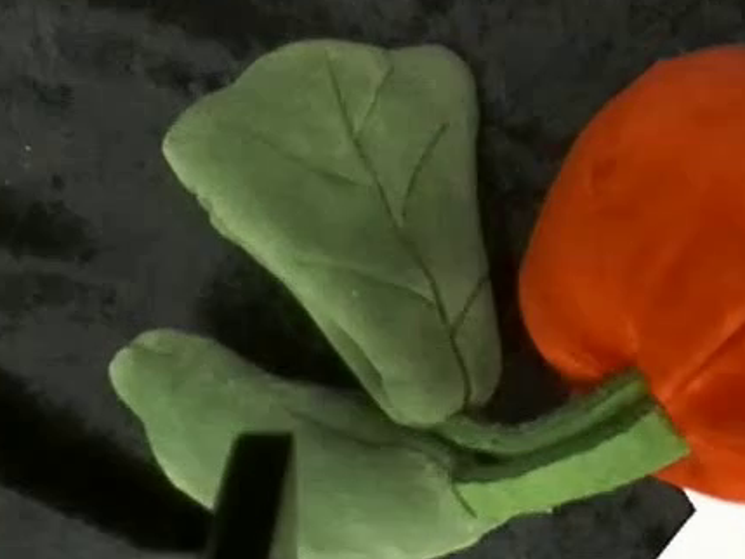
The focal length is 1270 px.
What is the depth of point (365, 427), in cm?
23.9
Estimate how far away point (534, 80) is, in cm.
26.4
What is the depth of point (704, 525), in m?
0.295
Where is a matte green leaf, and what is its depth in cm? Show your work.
Position in the image: (320, 155)
Opposite edges: (258, 59), (494, 314)
Apparent span = sqrt((494 - 258)^2 + (314 - 59)^2) = 347 px
True span ≈ 6.7 cm
Depth = focal length * true span / apparent span = 1270 * 6.7 / 347 = 24.5 cm
